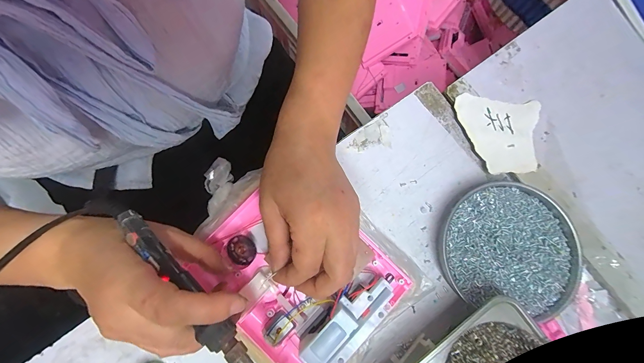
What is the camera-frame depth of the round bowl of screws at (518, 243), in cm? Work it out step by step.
Edges: (438, 250), (581, 250)
Physical size across the line of sight ≈ 14.8 cm
Size in the image = 581 − 438 = 143 px
Focal length ≈ 280 px
Depth = focal length × physical size ÷ size in the image = 280 × 14.8 ÷ 143 = 29.0 cm
